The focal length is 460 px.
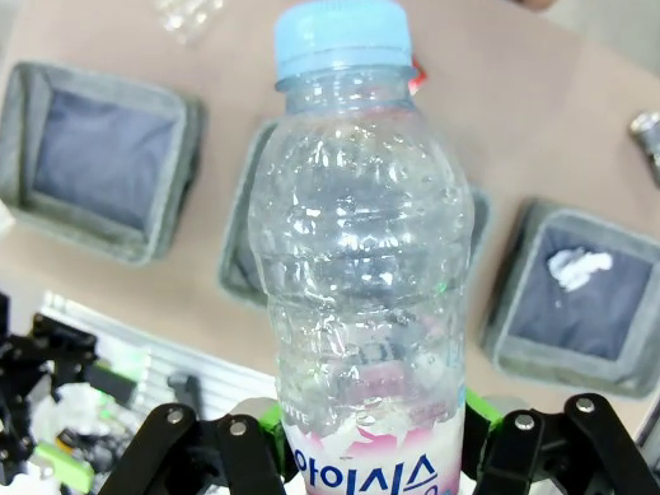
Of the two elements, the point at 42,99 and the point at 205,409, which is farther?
the point at 205,409

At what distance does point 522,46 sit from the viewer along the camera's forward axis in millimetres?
543

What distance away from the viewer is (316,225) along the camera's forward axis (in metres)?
0.085

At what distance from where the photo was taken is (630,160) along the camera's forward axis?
1.836 feet

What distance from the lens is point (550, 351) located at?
612 mm

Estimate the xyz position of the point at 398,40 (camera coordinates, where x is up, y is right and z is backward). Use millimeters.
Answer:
(43, 14, -89)

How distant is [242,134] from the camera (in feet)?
1.927

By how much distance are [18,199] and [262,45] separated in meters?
0.424

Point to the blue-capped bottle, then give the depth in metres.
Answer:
[365, 247], 0.083 metres

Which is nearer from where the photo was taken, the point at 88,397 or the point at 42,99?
the point at 42,99

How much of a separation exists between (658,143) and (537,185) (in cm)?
18.8

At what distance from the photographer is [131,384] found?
310 mm

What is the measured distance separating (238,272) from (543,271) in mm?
407

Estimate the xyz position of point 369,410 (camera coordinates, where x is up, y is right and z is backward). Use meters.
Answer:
(-0.032, 0.008, -0.087)

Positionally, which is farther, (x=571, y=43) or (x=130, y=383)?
(x=571, y=43)

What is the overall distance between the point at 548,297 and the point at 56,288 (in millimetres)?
732

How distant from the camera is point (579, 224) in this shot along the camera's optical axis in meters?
0.567

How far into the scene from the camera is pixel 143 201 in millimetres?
604
